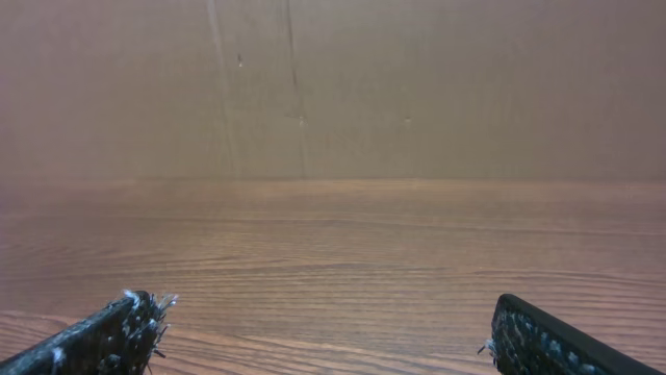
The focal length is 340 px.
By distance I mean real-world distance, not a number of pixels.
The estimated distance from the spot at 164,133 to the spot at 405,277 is 559 millimetres.
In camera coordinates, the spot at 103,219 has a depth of 572 millimetres.
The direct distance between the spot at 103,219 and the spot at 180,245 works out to 200 millimetres.
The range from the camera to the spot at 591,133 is 536 millimetres.
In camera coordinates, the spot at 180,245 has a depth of 478 millimetres.
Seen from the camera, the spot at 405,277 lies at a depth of 381 millimetres.
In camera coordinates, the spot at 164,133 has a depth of 684 millimetres.
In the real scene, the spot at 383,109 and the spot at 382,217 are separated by 195 millimetres, point to point.
